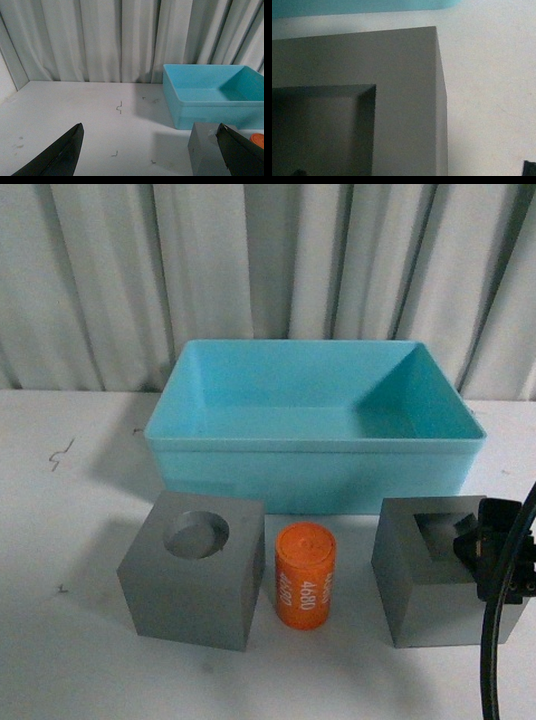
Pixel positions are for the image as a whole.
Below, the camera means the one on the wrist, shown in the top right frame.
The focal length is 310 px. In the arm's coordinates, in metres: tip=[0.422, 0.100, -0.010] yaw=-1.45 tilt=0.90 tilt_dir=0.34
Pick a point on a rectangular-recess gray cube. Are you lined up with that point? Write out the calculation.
Rectangular-recess gray cube: at (408, 93)
Going straight down, the gripper lands at: (401, 173)
Offset right in the picture ~ 0.004 m
Offset up in the picture ~ 0.024 m
Picture right, in the arm's axes = (cos(yaw), sin(yaw)) = (cos(-1.45), sin(-1.45)) = (0.121, -0.993)
Picture up, in the arm's axes = (-sin(yaw), cos(yaw)) = (0.993, 0.121)
Move = offset right * picture right + offset up * picture up = 0.004 * (0.121, -0.993) + 0.024 * (0.993, 0.121) = (0.024, -0.001) m
Target = tip + move = (0.422, 0.100) + (0.024, -0.001) = (0.446, 0.099) m
Length of the move = sqrt(0.024**2 + (-0.001)**2) = 0.024 m
Lined up (within 0.02 m)? 0.024 >= 0.02, so no
